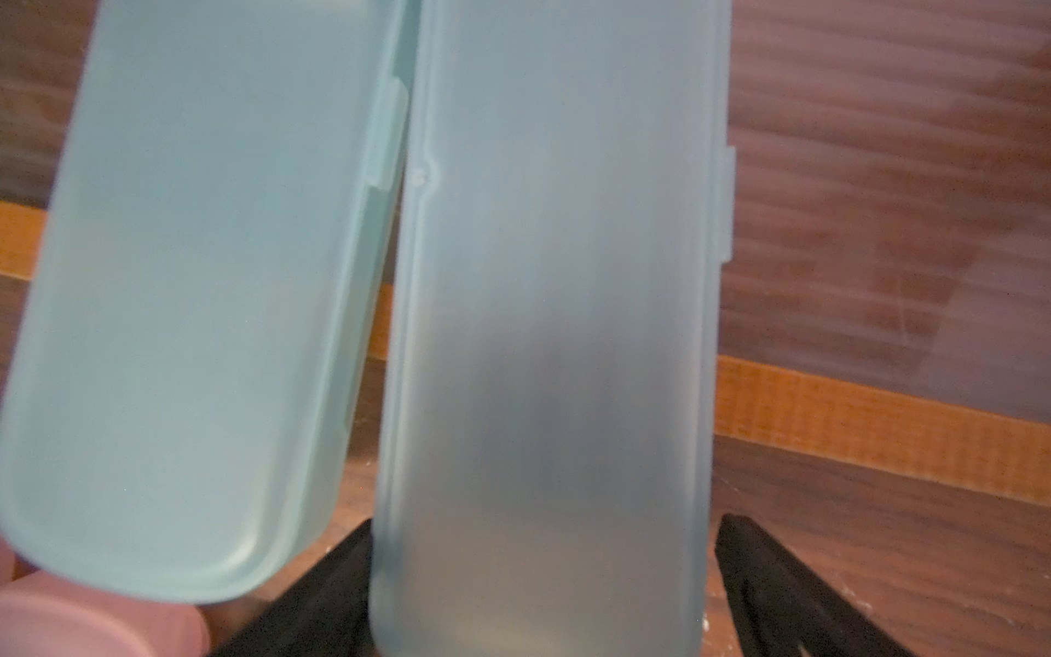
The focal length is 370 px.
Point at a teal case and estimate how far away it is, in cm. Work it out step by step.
Position in the image: (546, 340)
Edge pixels: (393, 316), (717, 340)
Size in the image = √((717 - 393)² + (340 - 316)²) = 325 px
Physical size ≈ 7.6 cm
Depth = focal length · physical size / size in the image = 370 · 7.6 / 325 = 8.7 cm
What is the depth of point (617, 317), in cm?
8.6
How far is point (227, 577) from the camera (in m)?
0.085
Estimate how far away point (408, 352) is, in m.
0.085
